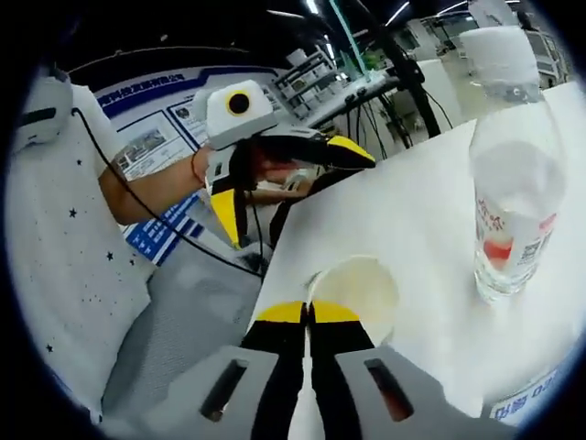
What's the distance from my viewpoint to the point at (227, 280) in inches?

11.5

What's the distance from my viewpoint to the point at (288, 71) in inches?

132.6

What's the distance from my viewpoint to the point at (266, 206) in inches?

35.3

What's the distance from my viewpoint to the point at (328, 70) in inches?

125.0

What's the distance from my viewpoint to the point at (209, 223) in inches?

40.7

What's the distance from my viewpoint to the point at (399, 76) in inches?

12.3

Estimate the distance from the camera to the point at (317, 83). Answer in inches.

135.0

